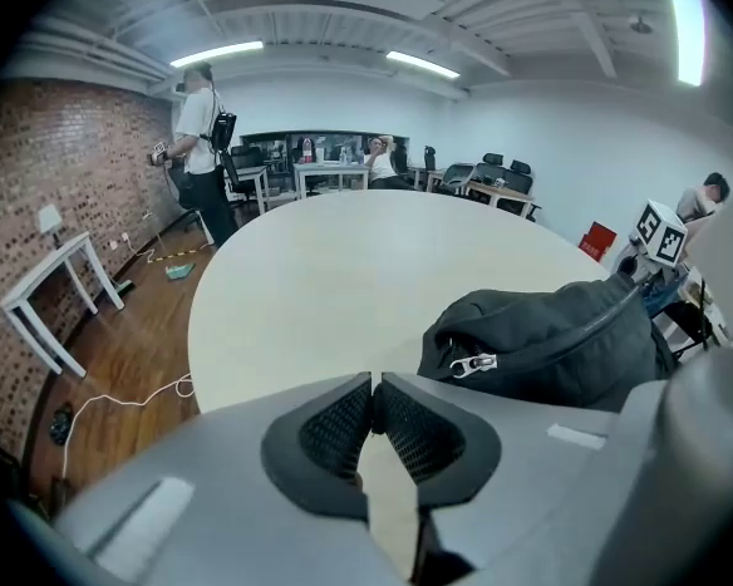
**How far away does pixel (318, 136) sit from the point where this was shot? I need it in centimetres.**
Pixel (318, 136) sits about 299.7 centimetres away.

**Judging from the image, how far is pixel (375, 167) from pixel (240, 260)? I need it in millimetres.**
roughly 2606 millimetres

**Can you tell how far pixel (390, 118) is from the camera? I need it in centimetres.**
Roughly 304.2 centimetres from the viewpoint.

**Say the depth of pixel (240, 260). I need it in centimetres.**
It's 26.4 centimetres away.

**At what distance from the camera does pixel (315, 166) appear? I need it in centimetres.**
177.0 centimetres from the camera.

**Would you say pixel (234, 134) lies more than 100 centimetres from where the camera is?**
Yes

